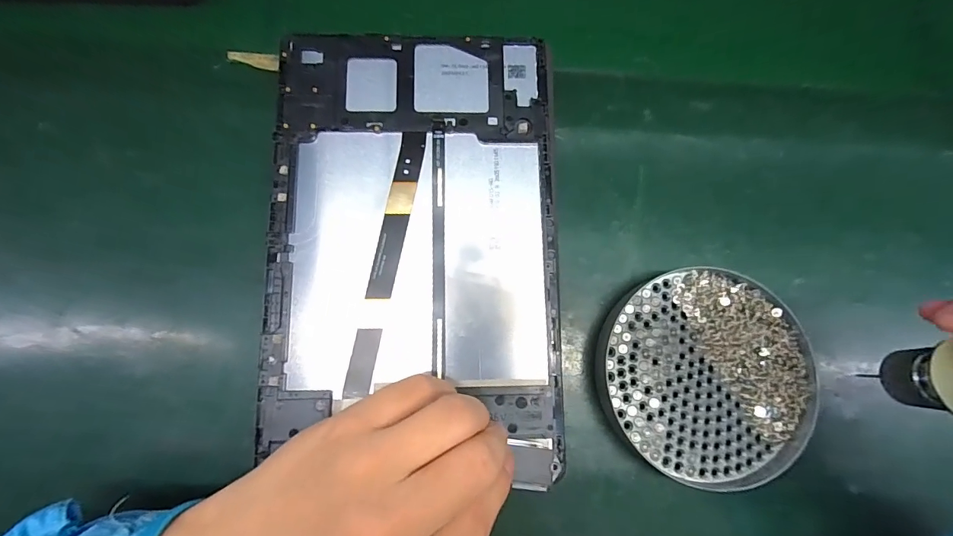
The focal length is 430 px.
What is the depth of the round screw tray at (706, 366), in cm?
23.8
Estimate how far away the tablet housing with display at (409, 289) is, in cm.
22.6
